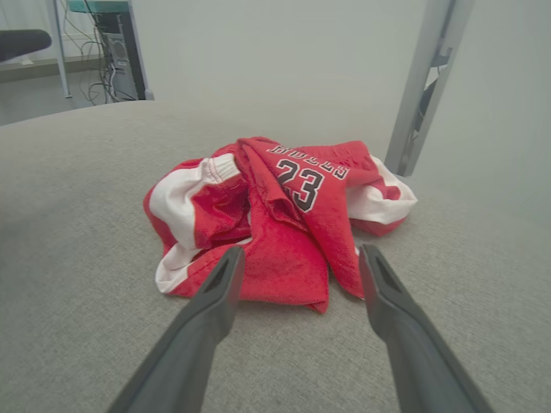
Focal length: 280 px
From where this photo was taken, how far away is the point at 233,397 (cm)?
13.8
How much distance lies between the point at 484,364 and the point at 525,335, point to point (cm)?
4.4
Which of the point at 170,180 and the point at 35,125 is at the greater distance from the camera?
point at 35,125
